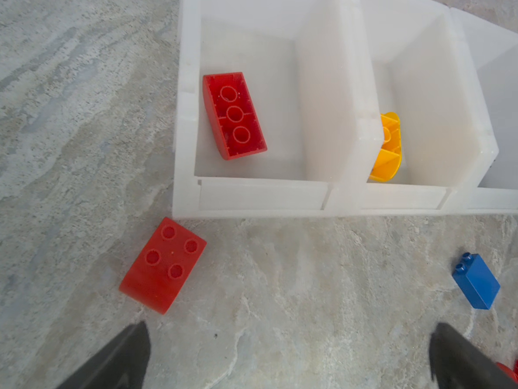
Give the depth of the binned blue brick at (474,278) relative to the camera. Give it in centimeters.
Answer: 28.5 centimeters
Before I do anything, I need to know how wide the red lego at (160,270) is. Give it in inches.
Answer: 1.2 inches
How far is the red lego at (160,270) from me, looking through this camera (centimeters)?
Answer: 17.9 centimeters
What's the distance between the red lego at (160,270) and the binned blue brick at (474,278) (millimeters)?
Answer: 282 millimeters
